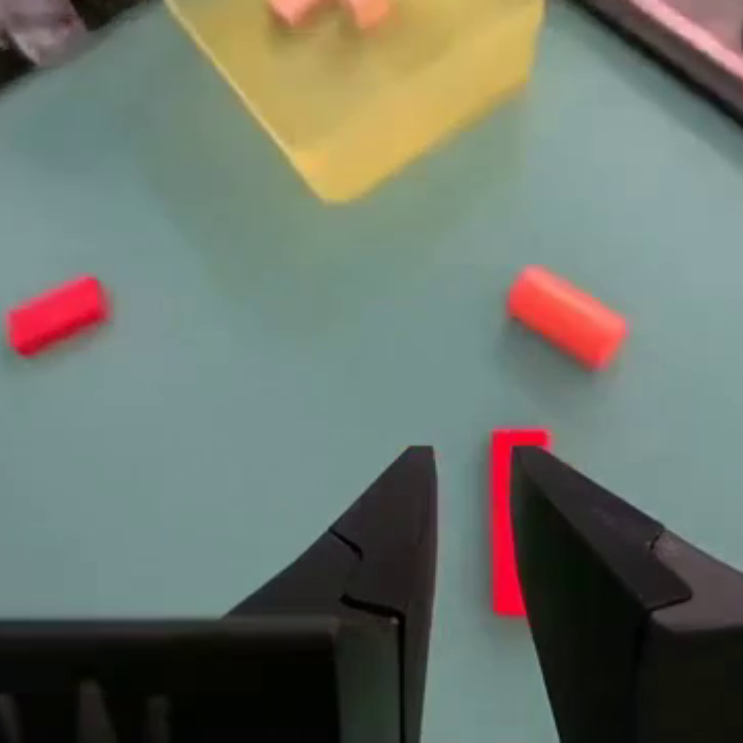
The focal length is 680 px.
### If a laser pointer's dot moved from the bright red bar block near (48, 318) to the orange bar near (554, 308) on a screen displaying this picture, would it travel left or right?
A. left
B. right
B

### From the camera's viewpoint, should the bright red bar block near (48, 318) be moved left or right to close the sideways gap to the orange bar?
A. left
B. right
B

